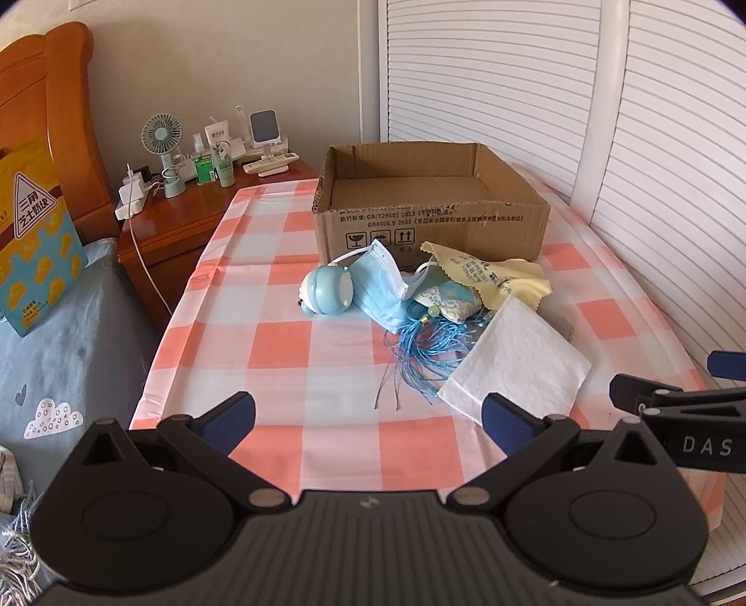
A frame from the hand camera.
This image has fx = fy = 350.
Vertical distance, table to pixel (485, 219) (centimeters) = 6
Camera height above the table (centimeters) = 23
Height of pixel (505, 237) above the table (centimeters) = 4
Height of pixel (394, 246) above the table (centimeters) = 3
